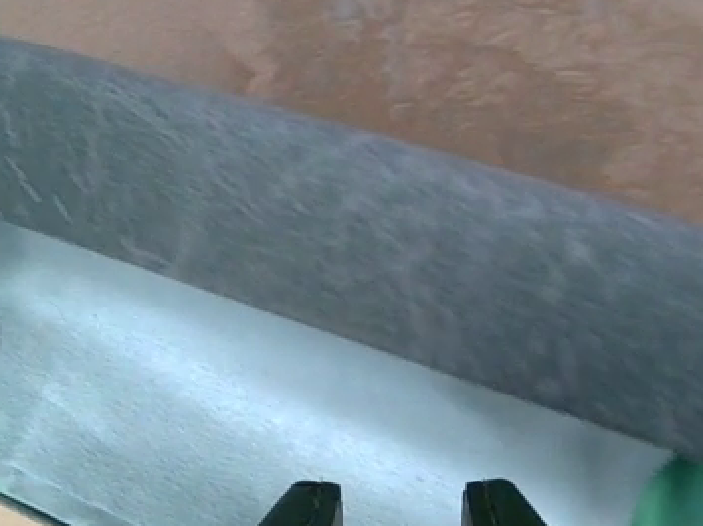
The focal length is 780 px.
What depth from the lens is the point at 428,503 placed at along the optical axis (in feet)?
0.448

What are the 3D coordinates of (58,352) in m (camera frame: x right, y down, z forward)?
(-0.058, 0.018, 0.158)

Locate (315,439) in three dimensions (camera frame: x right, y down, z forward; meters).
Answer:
(-0.006, 0.032, 0.143)

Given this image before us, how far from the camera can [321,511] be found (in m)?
0.081

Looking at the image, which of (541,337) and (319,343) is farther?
(319,343)

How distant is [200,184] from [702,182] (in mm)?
99

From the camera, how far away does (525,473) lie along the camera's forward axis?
13.2 cm

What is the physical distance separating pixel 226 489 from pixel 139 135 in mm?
96

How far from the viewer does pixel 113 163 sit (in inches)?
2.77

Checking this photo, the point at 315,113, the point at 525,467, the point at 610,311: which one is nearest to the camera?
the point at 610,311

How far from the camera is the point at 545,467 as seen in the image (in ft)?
0.428

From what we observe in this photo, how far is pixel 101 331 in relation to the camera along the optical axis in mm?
155

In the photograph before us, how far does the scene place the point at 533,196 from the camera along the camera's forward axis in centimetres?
6.1

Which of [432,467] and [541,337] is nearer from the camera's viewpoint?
[541,337]

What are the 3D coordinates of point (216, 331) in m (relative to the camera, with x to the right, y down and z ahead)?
(-0.025, 0.013, 0.148)

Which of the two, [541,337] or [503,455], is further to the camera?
[503,455]

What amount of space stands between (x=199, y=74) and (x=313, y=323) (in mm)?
111

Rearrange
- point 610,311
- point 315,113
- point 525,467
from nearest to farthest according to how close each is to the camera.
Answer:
point 610,311, point 525,467, point 315,113

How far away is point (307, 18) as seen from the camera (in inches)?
6.13

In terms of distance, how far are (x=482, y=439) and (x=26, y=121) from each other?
0.300 ft

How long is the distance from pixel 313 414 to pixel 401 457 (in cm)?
1.8

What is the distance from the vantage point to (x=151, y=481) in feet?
0.506

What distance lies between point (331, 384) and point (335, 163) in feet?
0.272
